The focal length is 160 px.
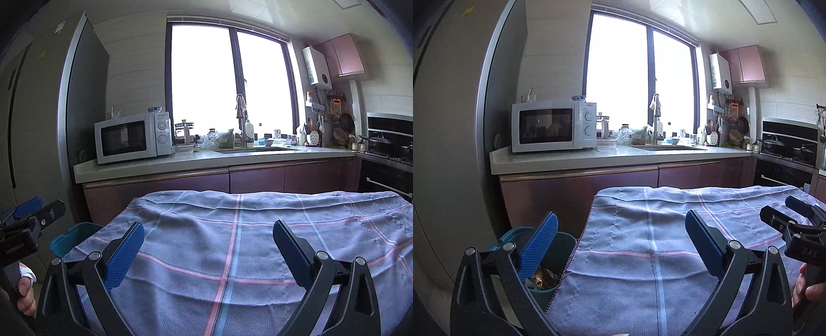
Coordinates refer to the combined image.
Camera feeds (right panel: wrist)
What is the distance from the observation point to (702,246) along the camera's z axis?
77 millimetres

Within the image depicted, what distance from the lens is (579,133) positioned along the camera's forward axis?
2.501ft

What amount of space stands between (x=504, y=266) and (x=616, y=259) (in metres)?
0.199

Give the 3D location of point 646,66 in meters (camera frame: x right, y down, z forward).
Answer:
(0.258, -1.033, 1.400)

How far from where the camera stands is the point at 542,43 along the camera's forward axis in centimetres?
85.2

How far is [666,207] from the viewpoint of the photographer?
1.272ft

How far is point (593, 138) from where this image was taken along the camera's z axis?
2.752 feet

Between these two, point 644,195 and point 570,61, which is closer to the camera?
point 644,195

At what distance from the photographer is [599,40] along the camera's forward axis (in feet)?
3.787

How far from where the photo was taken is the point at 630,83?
4.514 ft

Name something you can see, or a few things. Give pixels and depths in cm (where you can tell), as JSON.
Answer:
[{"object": "tall grey fridge", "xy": [451, 129]}, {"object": "cloth-covered table", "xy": [645, 232], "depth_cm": 28.7}, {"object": "white microwave", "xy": [554, 126], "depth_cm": 72.7}, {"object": "kitchen counter", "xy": [619, 158], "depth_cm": 68.2}, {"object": "teal trash bin", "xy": [563, 247], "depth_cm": 34.5}]

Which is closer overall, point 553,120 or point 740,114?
point 553,120

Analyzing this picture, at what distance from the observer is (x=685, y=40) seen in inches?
57.44

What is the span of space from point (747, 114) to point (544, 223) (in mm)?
2604

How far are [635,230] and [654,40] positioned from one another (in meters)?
1.949

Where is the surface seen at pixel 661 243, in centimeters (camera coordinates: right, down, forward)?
(7.2, 13.6, 25.5)

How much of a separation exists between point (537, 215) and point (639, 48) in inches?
67.83

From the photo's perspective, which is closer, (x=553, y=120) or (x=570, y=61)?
(x=553, y=120)
